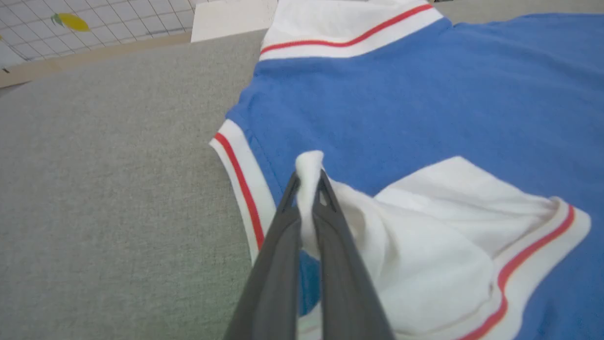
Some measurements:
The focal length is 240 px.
nearest to cam (pixel <537, 41>|pixel <233, 234>): Pixel <233, 234>.
pixel <65, 85> z-depth: 20.7 centimeters.
nearer to lens (pixel <110, 271> / pixel <253, 85>): Pixel <110, 271>.
